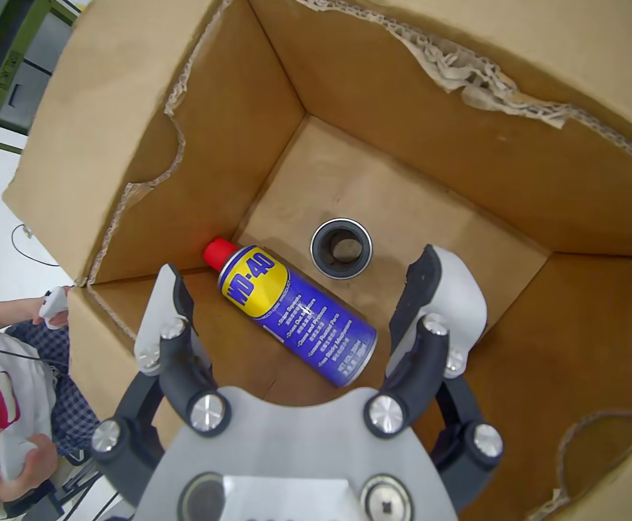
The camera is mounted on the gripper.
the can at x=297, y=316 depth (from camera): 0.211 metres
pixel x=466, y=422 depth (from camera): 0.068 metres
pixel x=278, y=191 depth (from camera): 0.275 metres
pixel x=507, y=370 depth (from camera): 0.173 metres
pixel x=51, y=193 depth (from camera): 0.163 metres
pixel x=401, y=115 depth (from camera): 0.161 metres
